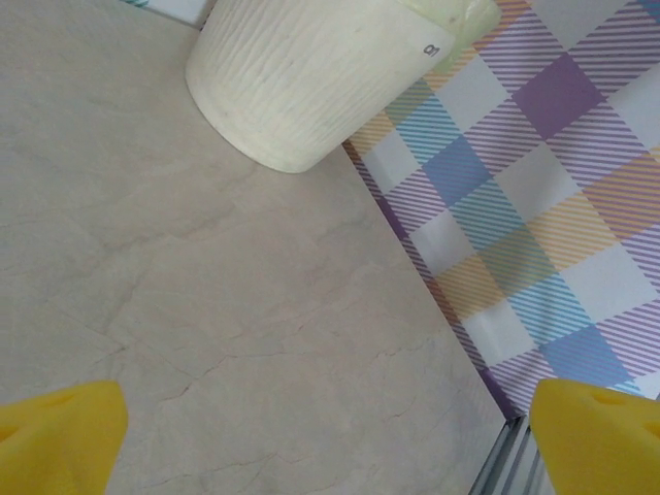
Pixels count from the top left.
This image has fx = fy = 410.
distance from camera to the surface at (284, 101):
45.2 centimetres.
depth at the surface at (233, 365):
33.4 centimetres.
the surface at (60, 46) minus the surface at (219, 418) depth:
8.6 centimetres.
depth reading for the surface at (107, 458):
8.7 centimetres.
